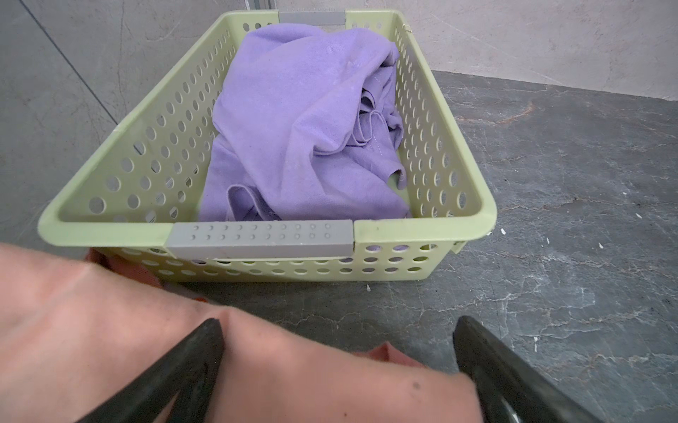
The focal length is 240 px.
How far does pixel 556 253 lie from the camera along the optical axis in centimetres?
18.8

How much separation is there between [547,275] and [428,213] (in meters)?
0.101

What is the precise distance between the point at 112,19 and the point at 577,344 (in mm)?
419

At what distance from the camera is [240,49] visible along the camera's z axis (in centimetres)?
26.2

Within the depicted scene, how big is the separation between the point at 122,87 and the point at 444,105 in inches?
11.37

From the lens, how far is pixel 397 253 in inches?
5.27

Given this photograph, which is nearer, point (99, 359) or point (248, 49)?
point (99, 359)

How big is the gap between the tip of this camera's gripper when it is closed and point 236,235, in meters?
0.059

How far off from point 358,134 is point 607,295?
21.2 cm

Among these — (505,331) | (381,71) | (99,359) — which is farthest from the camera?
(381,71)

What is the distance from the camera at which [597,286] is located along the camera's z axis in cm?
17.1

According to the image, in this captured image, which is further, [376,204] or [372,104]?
[372,104]

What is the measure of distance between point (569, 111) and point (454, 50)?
17.6 centimetres

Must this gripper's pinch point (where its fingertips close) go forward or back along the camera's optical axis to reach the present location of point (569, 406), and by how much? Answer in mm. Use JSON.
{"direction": "back", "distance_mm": 46}

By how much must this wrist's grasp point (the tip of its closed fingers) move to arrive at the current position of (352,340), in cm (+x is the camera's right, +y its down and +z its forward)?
(1.0, 3.1, 5.7)

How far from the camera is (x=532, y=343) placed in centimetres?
15.0

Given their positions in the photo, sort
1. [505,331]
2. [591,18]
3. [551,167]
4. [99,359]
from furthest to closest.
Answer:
[591,18] > [551,167] > [505,331] > [99,359]

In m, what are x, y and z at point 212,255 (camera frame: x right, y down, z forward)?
(-0.058, 0.022, 0.109)

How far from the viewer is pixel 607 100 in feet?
1.069

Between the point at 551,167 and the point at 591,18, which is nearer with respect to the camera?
the point at 551,167

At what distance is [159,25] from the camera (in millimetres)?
242

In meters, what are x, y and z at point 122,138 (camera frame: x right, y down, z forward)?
(-0.131, -0.037, 0.143)

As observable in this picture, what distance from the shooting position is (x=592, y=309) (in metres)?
0.162

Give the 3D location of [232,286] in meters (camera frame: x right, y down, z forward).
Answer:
(-0.077, 0.057, 0.172)

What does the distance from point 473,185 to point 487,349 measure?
0.076 metres

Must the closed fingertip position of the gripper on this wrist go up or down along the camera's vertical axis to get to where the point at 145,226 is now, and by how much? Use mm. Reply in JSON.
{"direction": "up", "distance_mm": 41}

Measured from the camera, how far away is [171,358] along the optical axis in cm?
6.3
